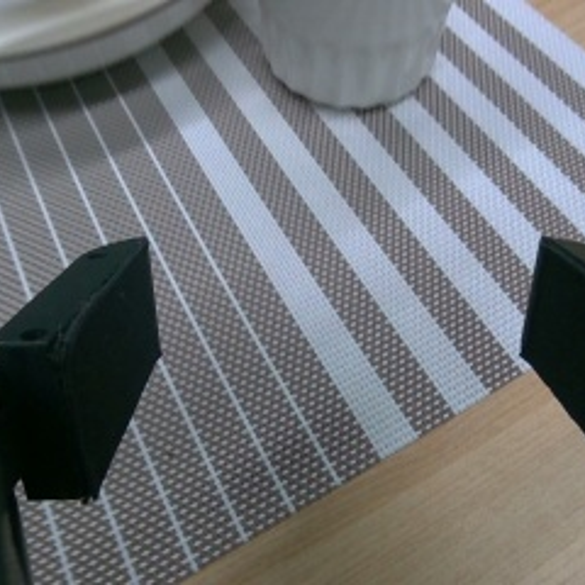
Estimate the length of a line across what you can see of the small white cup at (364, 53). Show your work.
Real size ≈ 5.7 cm
Opposite edges: (266, 53), (435, 53)
Apparent size = 435 - 266 = 169 px
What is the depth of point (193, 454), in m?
0.132
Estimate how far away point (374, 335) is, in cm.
14.7
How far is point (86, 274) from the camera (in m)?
0.088
